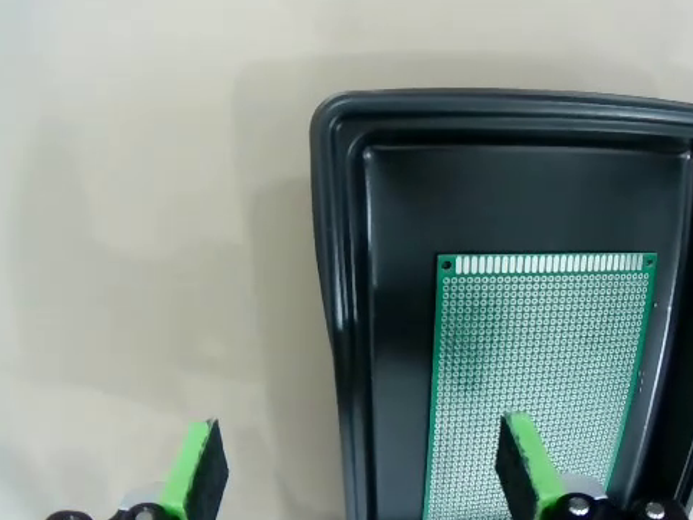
- the board @ [539, 346] camera depth: 16.7 centimeters
- shallower of the tray @ [341, 276] and pixel [439, 444]: the tray @ [341, 276]
- pixel [426, 220] depth estimate: 15.5 centimeters
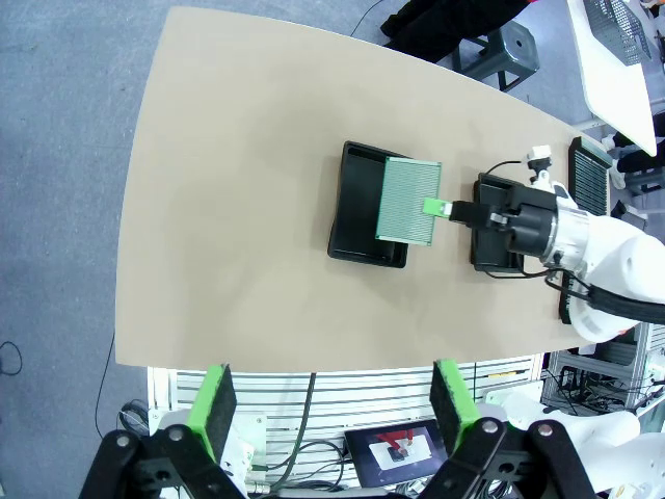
- pixel [490, 90] camera depth: 72.3 centimeters
- shallower of pixel [51, 147] and pixel [251, 148]: pixel [251, 148]
- the finely ribbed green board @ [407, 201] depth estimate: 52.2 centimeters
